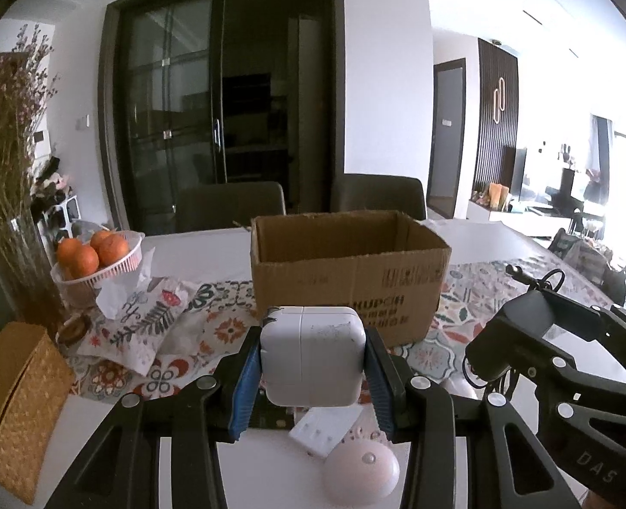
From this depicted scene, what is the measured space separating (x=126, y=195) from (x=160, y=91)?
74.7 centimetres

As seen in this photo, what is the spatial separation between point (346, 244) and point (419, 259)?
15.1 cm

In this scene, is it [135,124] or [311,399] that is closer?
[311,399]

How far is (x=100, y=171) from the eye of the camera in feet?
4.206

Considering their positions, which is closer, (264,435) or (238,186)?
(264,435)

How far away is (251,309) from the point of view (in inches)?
16.92

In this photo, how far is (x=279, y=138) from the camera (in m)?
1.639

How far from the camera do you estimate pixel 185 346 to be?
34.6 cm

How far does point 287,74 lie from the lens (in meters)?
1.437

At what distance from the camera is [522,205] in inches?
92.27

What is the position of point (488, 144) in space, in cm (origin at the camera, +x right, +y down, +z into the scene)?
(194.3, -125.1, 229.6)

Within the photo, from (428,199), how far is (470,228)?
130.78 inches

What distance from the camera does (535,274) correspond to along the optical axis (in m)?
0.516

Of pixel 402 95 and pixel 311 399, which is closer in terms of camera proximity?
pixel 311 399

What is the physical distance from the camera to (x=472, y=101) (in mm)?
2204

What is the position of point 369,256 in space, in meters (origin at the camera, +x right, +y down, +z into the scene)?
(0.057, 0.002, 0.262)

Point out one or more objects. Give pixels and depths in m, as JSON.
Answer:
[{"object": "white charger", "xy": [312, 355], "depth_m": 0.099}]

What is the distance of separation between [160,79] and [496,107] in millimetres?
3111
